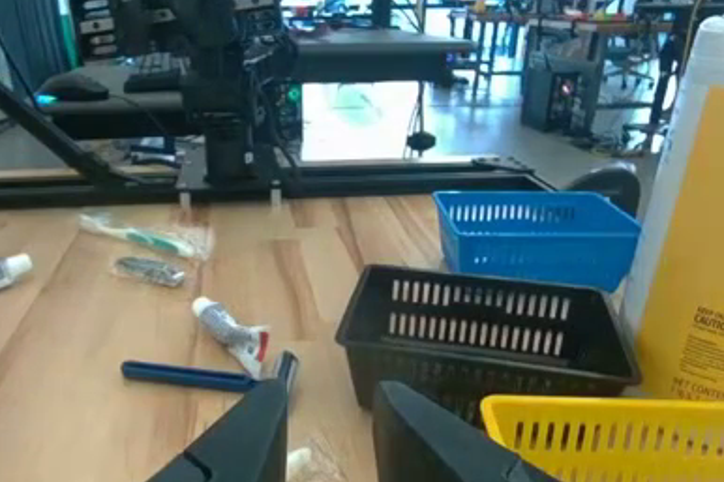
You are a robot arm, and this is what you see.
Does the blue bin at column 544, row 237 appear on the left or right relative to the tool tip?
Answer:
Right, I think.
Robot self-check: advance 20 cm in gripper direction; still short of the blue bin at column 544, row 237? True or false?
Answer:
True.
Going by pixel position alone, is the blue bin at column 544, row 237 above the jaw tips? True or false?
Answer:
True.
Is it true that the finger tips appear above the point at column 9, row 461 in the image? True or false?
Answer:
True.
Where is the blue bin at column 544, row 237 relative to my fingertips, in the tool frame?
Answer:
Move 19.7 cm to the right, 6.9 cm down and 37.7 cm forward.
